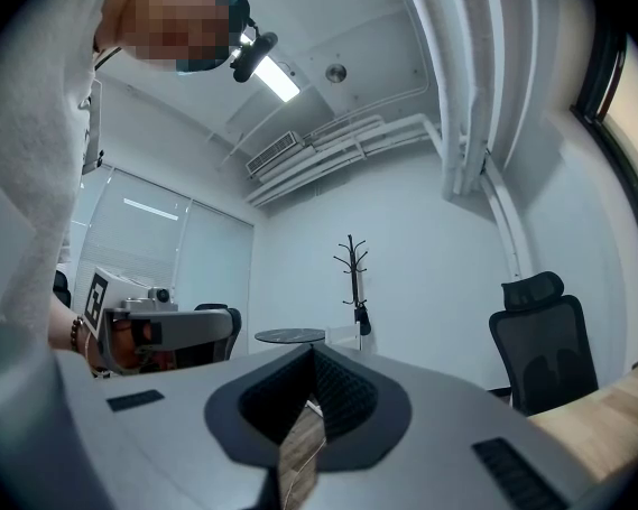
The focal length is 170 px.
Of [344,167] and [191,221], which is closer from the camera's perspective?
[191,221]

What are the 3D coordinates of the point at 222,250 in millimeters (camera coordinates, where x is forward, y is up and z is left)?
(2232, 69, 1389)

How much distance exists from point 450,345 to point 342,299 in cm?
117.0

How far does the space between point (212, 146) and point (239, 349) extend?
3251mm

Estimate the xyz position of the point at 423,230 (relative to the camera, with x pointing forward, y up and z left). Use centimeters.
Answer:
(158.4, 25.5, -106.9)

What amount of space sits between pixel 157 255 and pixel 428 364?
3060 millimetres

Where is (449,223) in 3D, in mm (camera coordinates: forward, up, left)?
(1458, 317, -1302)

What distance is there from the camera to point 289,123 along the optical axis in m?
2.031

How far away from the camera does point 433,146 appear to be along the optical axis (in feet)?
5.496

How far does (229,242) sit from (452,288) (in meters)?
2.809

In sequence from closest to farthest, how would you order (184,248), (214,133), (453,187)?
(453,187), (184,248), (214,133)

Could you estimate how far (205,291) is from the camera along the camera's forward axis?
1.918 meters

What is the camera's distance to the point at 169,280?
156.0 centimetres

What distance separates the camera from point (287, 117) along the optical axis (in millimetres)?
1929

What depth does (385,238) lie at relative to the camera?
1.778 metres

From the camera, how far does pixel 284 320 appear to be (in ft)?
7.183

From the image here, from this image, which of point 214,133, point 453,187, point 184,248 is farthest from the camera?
point 214,133

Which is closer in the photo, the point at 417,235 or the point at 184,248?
the point at 417,235

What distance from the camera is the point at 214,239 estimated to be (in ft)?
7.062

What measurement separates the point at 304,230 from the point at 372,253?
41.71 inches

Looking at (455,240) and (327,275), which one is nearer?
(455,240)

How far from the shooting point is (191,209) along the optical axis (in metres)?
1.904

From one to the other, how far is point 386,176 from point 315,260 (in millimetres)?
1396
